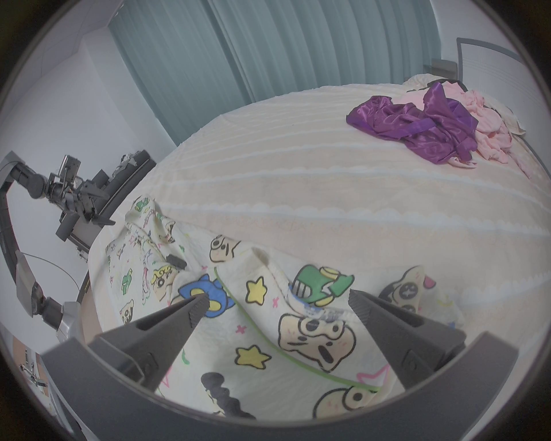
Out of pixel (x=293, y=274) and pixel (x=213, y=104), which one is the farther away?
Pixel (x=213, y=104).

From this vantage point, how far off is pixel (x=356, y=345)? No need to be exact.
About 3 inches.

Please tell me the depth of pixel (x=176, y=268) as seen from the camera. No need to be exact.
About 5 inches.

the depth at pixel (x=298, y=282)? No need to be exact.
About 5 inches.

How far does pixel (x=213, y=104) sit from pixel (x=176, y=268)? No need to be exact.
About 73 inches.

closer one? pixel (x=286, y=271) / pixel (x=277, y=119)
Pixel (x=286, y=271).

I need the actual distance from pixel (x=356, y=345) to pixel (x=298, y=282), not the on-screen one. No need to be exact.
About 3 inches.

